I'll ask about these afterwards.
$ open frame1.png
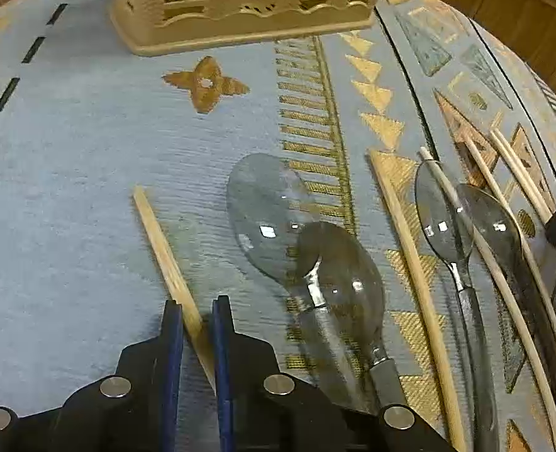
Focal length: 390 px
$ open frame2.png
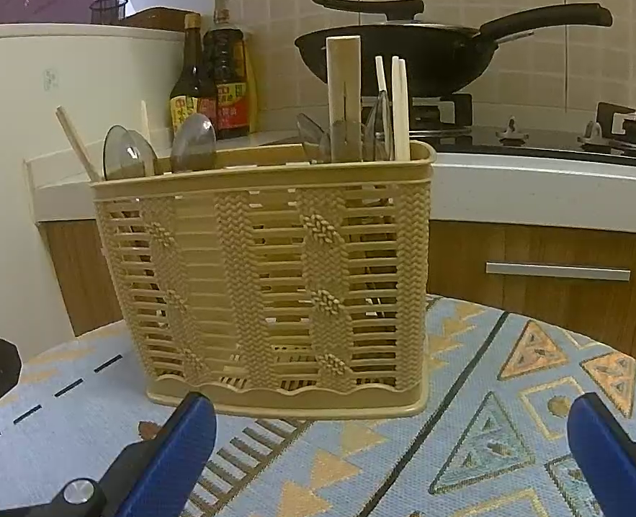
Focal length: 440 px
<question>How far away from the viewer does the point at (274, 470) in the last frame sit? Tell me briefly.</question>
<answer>It's about 8.3 in away.</answer>
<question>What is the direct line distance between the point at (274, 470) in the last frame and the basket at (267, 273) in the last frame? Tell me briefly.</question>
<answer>I'd say 4.0 in.</answer>
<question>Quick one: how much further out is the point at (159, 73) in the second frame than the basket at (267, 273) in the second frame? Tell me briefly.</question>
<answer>By about 23.6 in.</answer>
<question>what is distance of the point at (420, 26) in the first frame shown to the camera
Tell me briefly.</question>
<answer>Its depth is about 11.4 in.</answer>
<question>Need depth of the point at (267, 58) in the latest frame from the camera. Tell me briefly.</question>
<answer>Looks like 38.8 in.</answer>
